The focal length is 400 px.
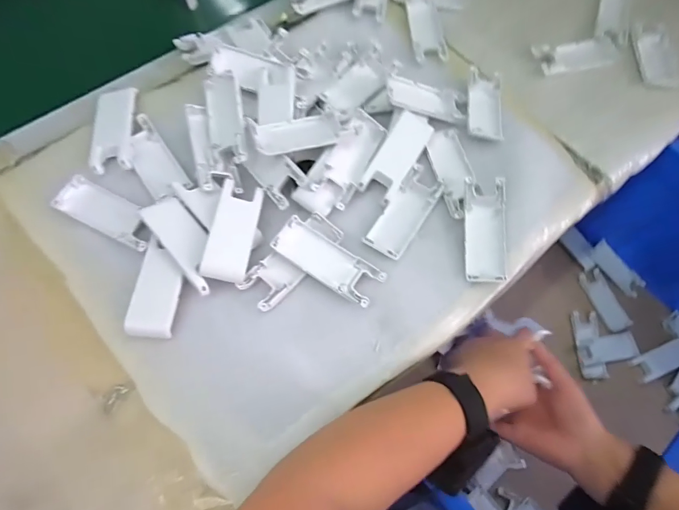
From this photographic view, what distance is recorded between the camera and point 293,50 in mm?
452

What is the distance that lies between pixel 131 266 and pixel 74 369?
0.320ft

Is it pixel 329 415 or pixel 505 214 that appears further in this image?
pixel 505 214

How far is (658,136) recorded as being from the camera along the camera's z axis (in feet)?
1.442

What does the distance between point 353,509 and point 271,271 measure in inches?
8.26

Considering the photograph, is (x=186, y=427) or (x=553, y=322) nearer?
(x=186, y=427)

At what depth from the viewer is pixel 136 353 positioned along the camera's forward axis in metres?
0.350

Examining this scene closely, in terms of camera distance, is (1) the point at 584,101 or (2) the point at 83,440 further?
(1) the point at 584,101

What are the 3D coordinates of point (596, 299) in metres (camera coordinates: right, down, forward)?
(0.432, 0.075, 0.648)

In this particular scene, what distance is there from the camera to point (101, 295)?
369 millimetres

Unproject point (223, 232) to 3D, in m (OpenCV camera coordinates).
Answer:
(-0.105, -0.019, 0.376)

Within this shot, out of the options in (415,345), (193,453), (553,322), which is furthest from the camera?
(553,322)

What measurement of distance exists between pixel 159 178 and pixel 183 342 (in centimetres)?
17.4

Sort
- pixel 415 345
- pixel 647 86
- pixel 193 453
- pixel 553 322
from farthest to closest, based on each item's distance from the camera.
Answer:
pixel 553 322 > pixel 647 86 > pixel 415 345 > pixel 193 453

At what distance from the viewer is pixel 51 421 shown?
32.9 centimetres

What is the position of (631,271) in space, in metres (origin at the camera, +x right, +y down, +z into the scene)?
(0.495, 0.029, 0.654)

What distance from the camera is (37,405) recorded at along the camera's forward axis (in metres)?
0.332

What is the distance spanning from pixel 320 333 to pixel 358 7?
1.317ft

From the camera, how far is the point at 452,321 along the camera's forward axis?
373 mm

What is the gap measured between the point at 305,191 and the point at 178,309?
15.7 centimetres

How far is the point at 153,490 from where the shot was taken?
1.034 feet

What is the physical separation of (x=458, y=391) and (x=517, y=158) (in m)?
0.254

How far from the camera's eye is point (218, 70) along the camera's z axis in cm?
43.1
